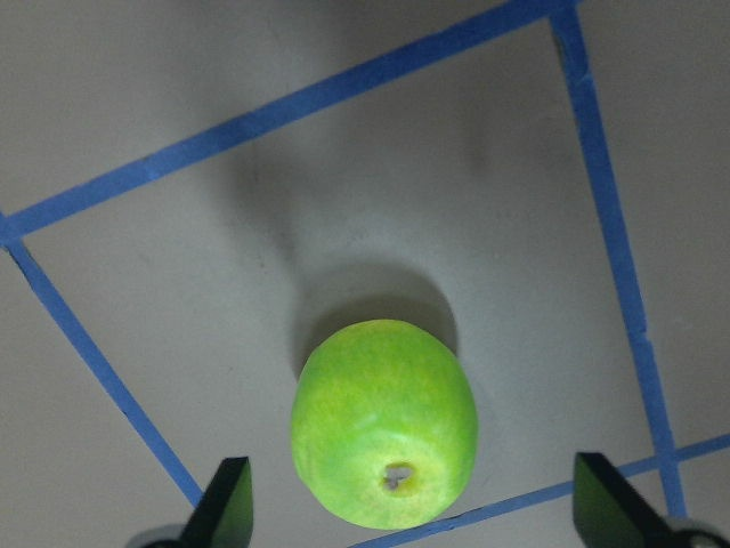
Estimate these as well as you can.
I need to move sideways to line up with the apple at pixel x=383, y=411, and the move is 0.7 cm left.
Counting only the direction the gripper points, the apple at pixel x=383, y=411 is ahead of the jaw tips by 3.3 cm.
